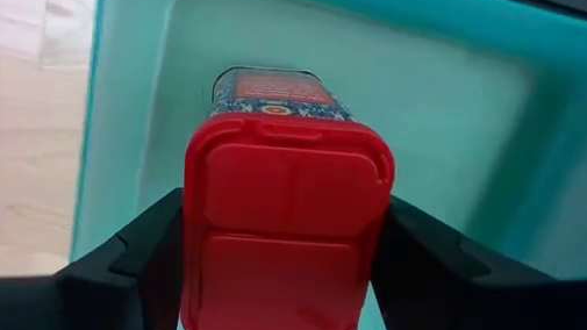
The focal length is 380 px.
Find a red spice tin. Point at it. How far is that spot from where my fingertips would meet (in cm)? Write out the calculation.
Where the fingertips would meet: pixel (280, 202), depth ≈ 10.9 cm
Red spice tin: pixel (291, 170), depth ≈ 8.3 cm
Ahead = object depth − fingertip depth = 8.3 − 10.9 = -2.6 cm
Right of the fingertips ≈ 0.0 cm
Down from the fingertips ≈ -1.1 cm
Distance = √(ahead² + right² + down²) = √((-2.6)² + 0.0² + (-1.1)²) = 2.8 cm
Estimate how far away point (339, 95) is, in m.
0.174
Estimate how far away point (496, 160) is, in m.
0.185
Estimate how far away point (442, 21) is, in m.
0.162
